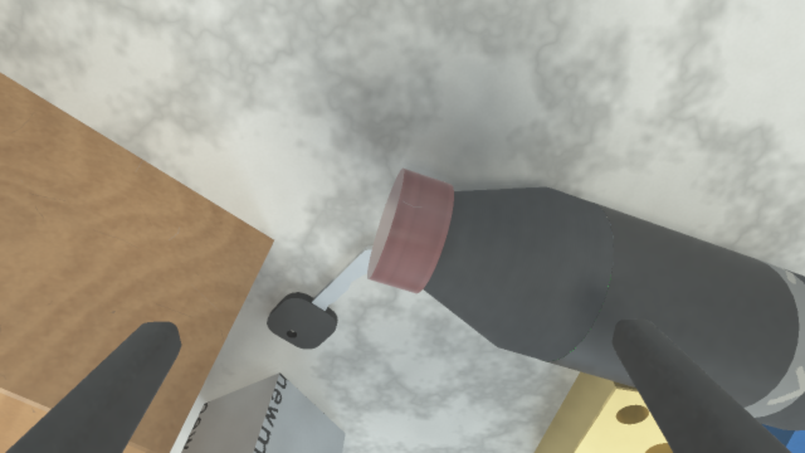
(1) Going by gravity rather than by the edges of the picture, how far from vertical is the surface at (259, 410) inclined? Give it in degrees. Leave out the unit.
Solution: 0
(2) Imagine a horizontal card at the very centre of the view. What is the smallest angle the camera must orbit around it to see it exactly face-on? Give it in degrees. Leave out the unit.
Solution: 33
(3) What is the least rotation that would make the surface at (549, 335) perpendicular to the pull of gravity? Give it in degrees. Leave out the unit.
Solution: 5
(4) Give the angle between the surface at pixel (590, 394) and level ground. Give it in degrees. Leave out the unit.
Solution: 90
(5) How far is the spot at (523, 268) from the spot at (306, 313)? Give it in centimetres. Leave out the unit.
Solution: 9
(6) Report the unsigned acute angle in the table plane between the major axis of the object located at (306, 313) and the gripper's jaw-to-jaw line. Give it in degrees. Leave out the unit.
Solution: 50
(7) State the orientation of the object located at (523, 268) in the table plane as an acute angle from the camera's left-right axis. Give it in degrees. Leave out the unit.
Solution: 19
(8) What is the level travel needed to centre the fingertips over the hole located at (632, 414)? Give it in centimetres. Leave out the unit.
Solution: 11
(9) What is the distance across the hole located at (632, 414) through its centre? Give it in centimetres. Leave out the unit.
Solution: 1
